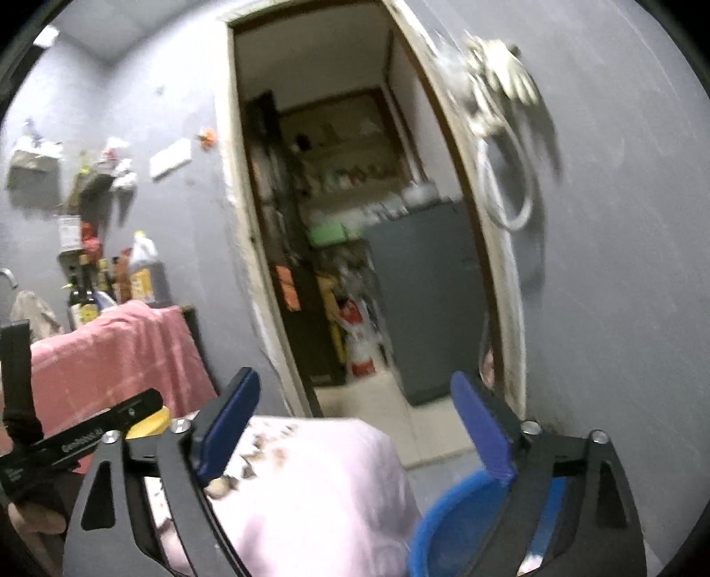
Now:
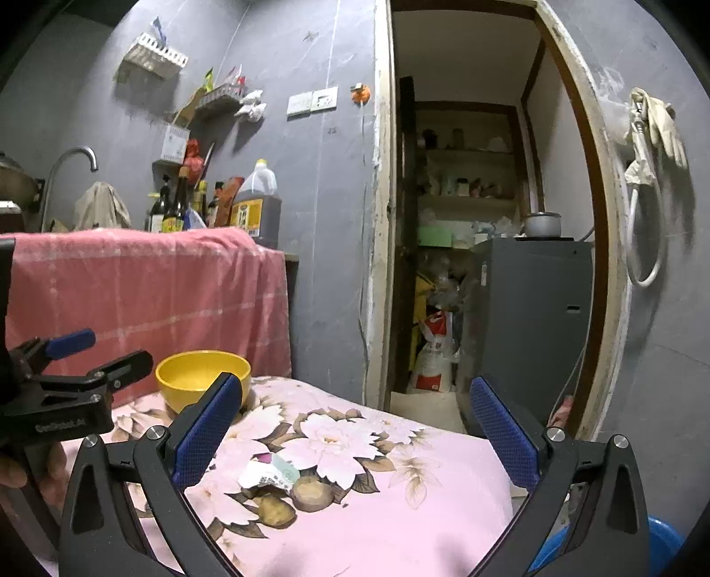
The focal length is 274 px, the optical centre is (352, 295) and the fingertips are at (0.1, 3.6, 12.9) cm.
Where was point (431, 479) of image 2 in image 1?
[292, 459]
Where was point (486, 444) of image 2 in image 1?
[353, 422]
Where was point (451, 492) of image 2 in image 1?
[307, 467]
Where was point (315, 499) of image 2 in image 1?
[219, 490]
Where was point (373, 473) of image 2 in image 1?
[253, 464]
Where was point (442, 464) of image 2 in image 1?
[304, 447]
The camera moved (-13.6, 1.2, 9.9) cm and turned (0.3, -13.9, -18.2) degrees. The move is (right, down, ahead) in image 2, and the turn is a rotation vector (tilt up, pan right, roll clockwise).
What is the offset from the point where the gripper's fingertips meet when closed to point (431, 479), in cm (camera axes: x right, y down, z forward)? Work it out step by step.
Match in image 1: (292, 459)
Lens distortion: too large to triangulate
Depth ≈ 20.4 cm
Right of the camera ≈ 7.4 cm
Down from the camera ≈ 17.0 cm
Offset = (right, down, depth) - fingertips = (7.4, 17.0, 20.4) - (0.1, 3.6, 12.9) = (7.3, 13.4, 7.5) cm
Between the fingers? no
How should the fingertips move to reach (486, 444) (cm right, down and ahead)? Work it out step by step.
Match in image 1: (353, 422)
Lens distortion: too large to triangulate
Depth ≈ 27.3 cm
Right of the camera ≈ 16.6 cm
Down from the camera ≈ 18.4 cm
Offset = (right, down, depth) - fingertips = (16.6, 18.4, 27.3) - (0.1, 3.6, 12.9) = (16.5, 14.8, 14.4) cm
Between the fingers? no
